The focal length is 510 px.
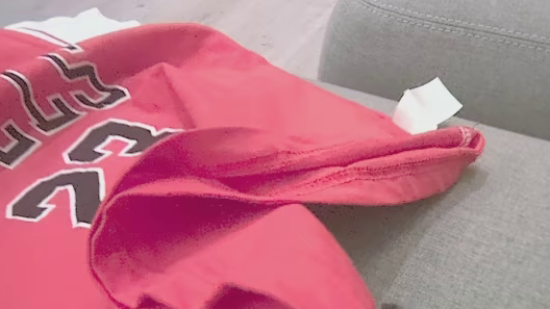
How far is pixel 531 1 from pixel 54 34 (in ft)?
1.16

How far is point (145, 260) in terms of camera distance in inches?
7.54

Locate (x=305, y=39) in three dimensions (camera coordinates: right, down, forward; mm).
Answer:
(67, -227, 1130)

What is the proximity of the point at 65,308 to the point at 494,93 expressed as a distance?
37.4cm

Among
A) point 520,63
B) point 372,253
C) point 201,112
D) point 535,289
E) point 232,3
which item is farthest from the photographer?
point 232,3

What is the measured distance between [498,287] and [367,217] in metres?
0.07

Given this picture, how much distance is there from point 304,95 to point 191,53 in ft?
0.30

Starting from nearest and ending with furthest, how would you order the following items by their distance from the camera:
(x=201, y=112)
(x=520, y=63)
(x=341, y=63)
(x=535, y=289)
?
(x=535, y=289) < (x=201, y=112) < (x=520, y=63) < (x=341, y=63)

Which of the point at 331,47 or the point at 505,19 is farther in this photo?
the point at 331,47

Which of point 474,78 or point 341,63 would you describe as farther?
point 341,63

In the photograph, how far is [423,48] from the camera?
0.47 meters

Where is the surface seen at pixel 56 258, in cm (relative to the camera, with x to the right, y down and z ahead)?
(-8.6, 4.2, 21.7)

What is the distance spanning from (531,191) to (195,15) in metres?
1.10

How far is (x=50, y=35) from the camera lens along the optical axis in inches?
13.94

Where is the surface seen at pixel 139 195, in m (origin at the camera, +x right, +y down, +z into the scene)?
(-0.050, 0.016, 0.204)

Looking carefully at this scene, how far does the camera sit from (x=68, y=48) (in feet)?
1.09

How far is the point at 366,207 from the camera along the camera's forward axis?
23.9 centimetres

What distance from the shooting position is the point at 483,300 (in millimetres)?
188

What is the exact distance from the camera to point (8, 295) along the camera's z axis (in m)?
0.20

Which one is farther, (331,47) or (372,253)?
(331,47)

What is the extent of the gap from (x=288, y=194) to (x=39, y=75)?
6.66 inches

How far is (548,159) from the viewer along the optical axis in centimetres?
25.8

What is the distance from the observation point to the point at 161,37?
1.166ft
